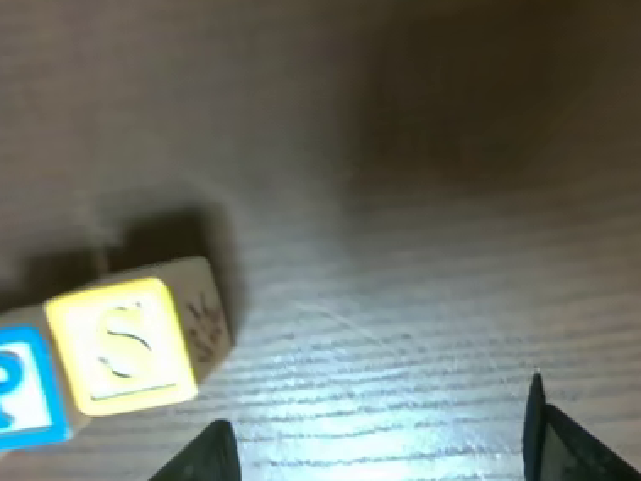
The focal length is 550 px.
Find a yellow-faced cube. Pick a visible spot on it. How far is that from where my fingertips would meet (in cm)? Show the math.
Where the fingertips would meet: pixel (370, 465), depth ~ 9.5 cm
Yellow-faced cube: pixel (115, 327), depth ~ 12.9 cm
Ahead = object depth - fingertip depth = 12.9 - 9.5 = 3.4 cm
Right of the fingertips ~ -6.0 cm
Down from the fingertips ~ -2.0 cm
Straight-line distance = sqrt(ahead**2 + right**2 + down**2) = sqrt(3.4**2 + (-6.0)**2 + (-2.0)**2) = 7.2 cm
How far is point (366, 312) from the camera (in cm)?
15.5
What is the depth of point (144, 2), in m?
0.14
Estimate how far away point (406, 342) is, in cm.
15.6
